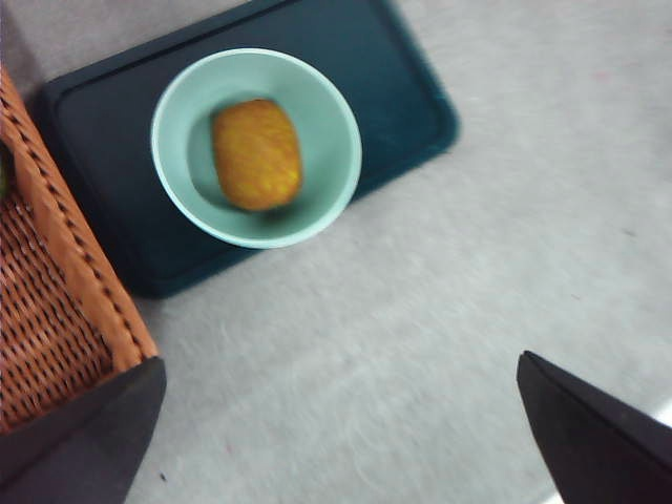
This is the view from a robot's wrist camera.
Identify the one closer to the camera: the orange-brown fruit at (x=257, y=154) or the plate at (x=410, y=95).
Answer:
orange-brown fruit
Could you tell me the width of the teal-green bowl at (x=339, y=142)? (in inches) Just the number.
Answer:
5.0
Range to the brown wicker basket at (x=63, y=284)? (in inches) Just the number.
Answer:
11.8
